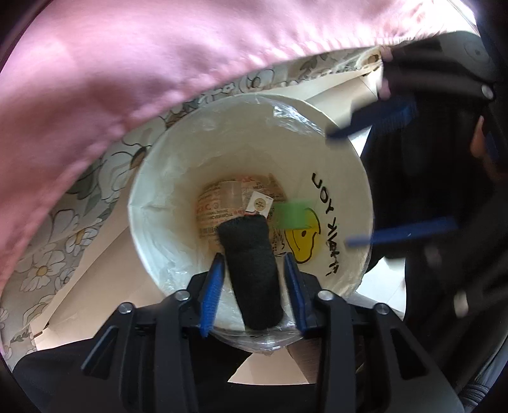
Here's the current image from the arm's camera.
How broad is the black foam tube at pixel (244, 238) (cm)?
About 2.4 cm, judging by the image.

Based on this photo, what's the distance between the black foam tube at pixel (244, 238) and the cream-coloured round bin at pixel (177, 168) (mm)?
~170 mm

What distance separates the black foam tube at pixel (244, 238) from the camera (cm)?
9.5 cm.

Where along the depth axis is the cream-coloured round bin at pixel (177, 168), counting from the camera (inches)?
It's about 8.7 in away.

